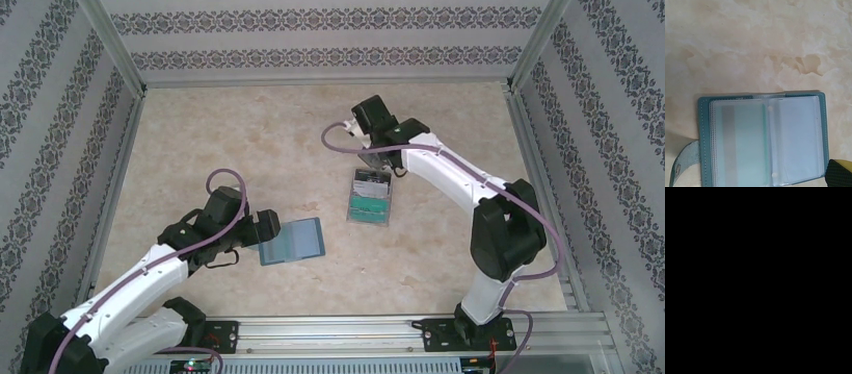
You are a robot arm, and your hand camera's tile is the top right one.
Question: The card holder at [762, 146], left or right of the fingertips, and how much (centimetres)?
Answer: 2.3cm to the right

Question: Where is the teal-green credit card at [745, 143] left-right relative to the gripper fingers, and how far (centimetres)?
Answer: 0.6cm to the right

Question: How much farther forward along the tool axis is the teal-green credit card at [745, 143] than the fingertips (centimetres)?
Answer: 7.5cm

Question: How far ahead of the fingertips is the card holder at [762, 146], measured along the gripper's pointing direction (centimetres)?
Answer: 7.9cm

